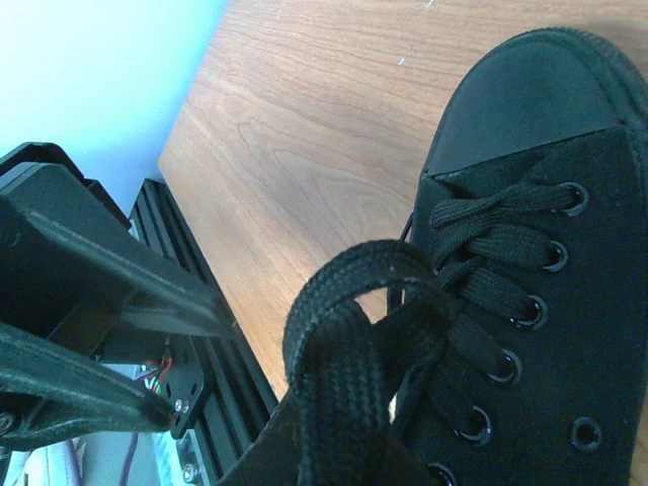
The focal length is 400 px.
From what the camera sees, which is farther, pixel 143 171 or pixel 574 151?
pixel 143 171

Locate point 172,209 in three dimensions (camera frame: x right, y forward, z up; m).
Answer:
(-0.203, 0.529, 0.044)

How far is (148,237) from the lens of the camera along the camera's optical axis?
0.52 meters

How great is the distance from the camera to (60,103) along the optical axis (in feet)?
1.67

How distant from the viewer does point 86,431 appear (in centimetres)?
11.4

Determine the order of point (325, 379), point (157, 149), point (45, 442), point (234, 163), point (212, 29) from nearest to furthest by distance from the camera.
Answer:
1. point (325, 379)
2. point (45, 442)
3. point (234, 163)
4. point (212, 29)
5. point (157, 149)

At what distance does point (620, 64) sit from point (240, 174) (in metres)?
0.29

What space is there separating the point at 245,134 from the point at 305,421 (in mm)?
343

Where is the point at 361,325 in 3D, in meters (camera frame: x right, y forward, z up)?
(0.006, 0.066, -0.014)

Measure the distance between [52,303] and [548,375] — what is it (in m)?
0.16

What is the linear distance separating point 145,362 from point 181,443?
0.259 feet

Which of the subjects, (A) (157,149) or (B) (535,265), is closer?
(B) (535,265)

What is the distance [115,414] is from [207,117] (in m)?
0.41

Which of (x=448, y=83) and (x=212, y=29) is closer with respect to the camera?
(x=448, y=83)

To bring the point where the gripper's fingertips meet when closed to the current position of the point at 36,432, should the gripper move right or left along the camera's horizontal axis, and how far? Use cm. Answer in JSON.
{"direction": "left", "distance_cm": 8.8}

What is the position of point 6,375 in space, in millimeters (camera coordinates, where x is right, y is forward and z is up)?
(-74, 91, -31)

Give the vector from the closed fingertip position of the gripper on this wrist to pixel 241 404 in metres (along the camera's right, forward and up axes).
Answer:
(-0.061, 0.188, -0.083)

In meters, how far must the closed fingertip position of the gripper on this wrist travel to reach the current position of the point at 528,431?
0.05

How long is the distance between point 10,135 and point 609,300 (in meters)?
0.64

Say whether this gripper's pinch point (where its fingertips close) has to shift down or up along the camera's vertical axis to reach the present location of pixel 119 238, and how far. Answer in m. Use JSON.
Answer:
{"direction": "up", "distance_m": 0.035}

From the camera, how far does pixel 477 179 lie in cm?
13.2

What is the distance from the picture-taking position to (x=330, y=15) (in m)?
0.31

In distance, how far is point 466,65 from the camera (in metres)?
0.20

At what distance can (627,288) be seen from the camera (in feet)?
0.33

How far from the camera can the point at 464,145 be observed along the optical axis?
14.0cm

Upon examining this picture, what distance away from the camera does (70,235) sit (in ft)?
0.38

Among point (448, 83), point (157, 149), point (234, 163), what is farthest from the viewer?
point (157, 149)
